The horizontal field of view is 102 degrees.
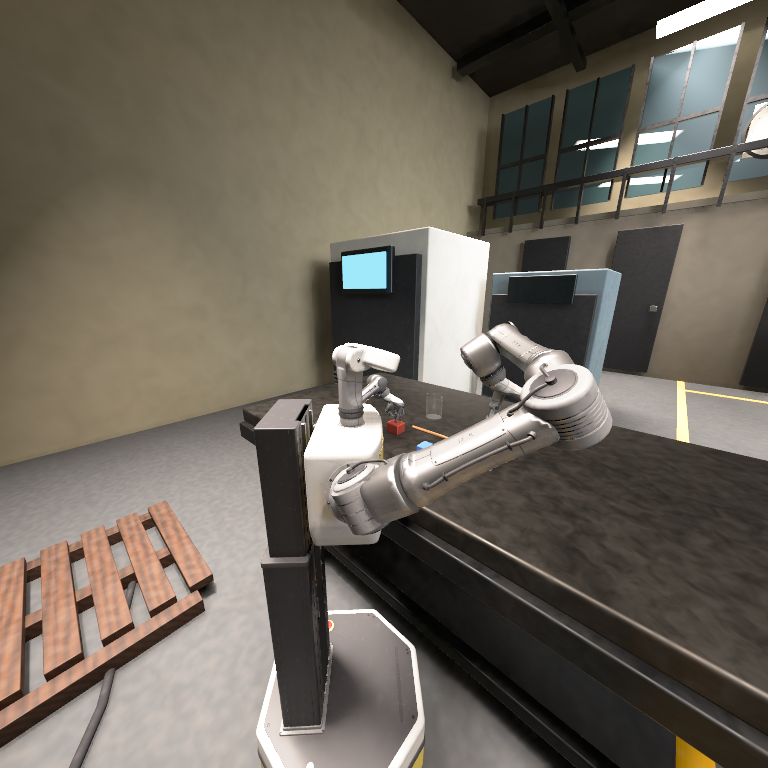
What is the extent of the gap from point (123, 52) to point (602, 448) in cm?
516.5

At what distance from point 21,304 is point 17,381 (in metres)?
0.707

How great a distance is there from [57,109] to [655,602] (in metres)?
5.000

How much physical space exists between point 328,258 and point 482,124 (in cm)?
602.7

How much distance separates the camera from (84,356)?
123.72 inches

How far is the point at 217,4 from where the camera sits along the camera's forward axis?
11.113ft

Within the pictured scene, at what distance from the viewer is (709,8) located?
14.707ft

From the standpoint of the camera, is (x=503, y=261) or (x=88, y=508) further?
(x=503, y=261)

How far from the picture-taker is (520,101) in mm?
7182

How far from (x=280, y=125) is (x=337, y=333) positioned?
2.862 meters

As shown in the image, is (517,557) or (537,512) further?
(537,512)

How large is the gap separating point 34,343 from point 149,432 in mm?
1293

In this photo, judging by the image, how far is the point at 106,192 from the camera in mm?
3034

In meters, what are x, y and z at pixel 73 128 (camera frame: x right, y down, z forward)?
(-2.827, -2.326, 2.802)

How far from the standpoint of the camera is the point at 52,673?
1224 millimetres

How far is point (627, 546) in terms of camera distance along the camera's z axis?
895 mm

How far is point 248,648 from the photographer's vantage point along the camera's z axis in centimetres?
140.4

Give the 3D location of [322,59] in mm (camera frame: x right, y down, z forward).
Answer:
(-871, -4596, 4359)

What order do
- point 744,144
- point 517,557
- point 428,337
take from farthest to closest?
point 744,144 > point 428,337 > point 517,557

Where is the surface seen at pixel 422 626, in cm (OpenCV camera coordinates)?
(16.0, 101.0, 128.2)

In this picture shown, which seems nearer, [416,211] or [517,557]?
[517,557]

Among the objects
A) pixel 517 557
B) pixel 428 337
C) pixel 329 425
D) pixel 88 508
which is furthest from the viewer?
pixel 428 337

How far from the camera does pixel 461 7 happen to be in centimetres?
520.3
